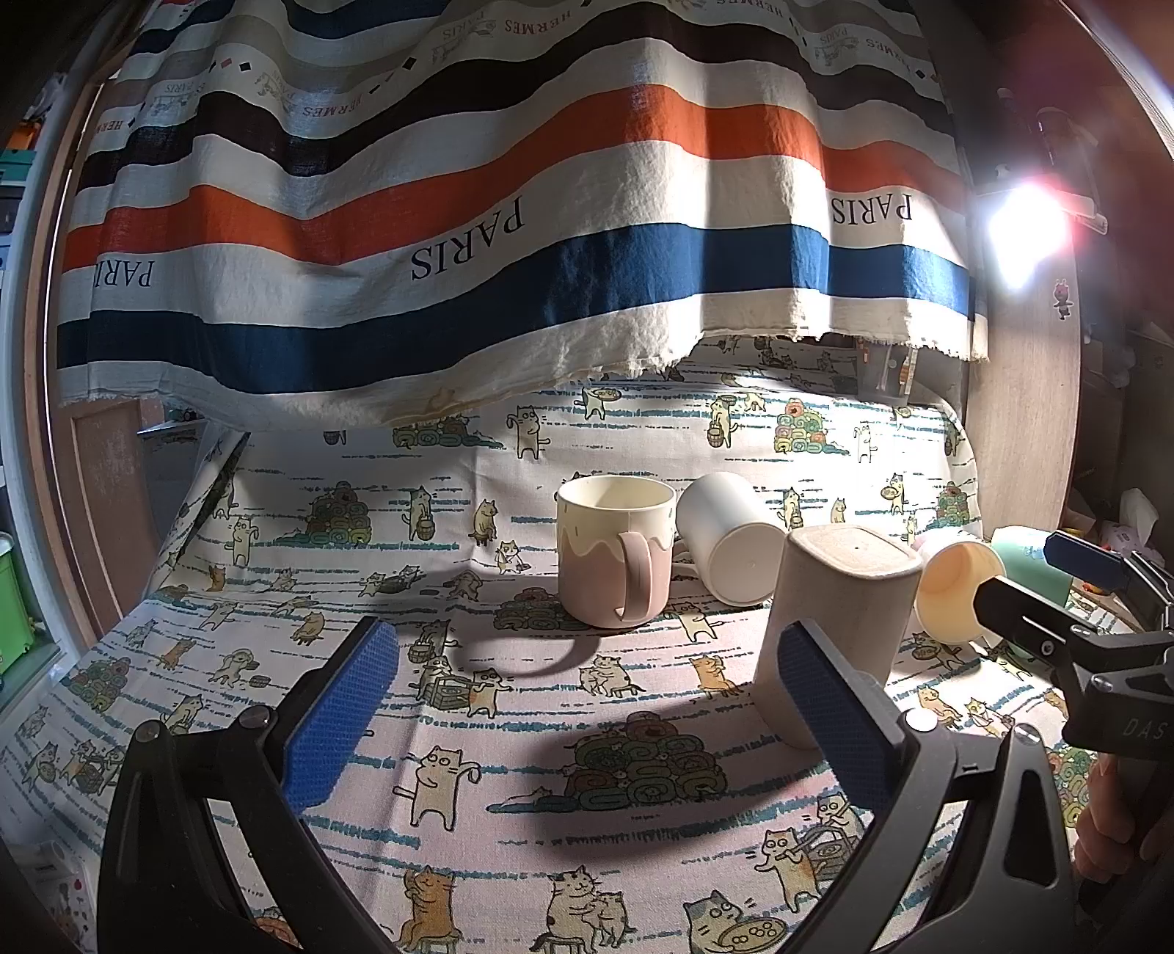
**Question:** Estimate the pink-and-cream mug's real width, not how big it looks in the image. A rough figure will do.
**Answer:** 0.07 m

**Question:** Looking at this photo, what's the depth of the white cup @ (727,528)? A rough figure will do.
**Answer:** 0.31 m

